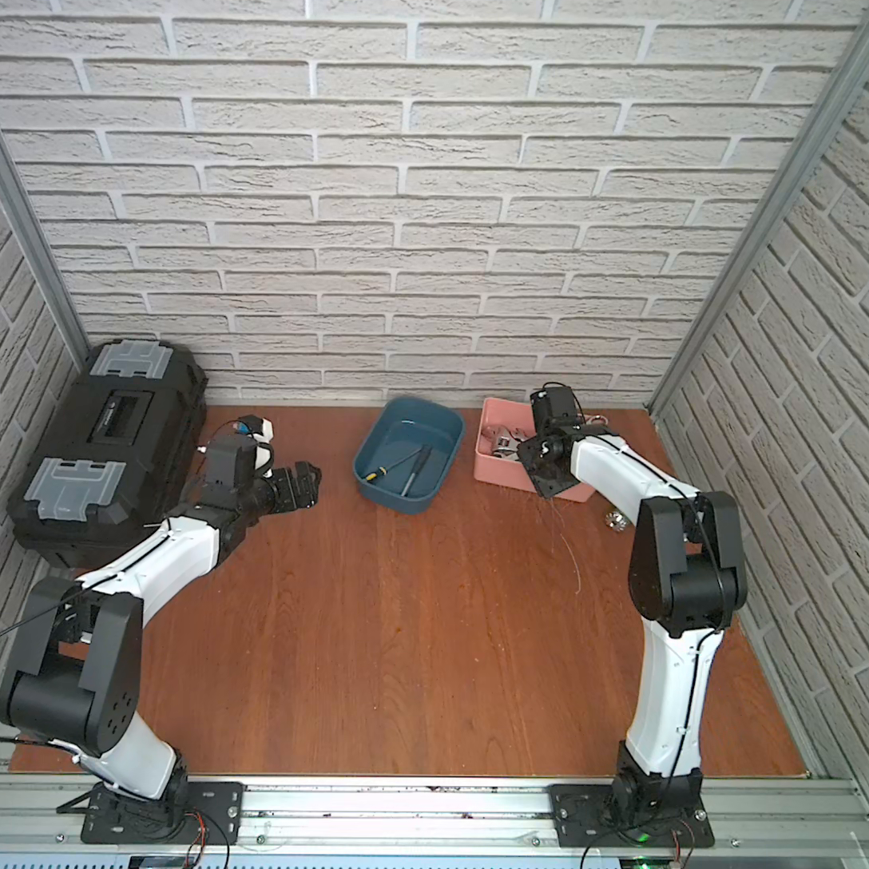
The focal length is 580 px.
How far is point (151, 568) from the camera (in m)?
0.547
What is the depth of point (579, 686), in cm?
87.0
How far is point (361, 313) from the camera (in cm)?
110.1
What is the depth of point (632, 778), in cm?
67.4
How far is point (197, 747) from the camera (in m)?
0.815
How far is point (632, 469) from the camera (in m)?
0.665
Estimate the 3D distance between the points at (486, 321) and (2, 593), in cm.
96.3
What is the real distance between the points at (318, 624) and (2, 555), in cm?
51.1
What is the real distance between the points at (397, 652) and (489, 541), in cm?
26.4
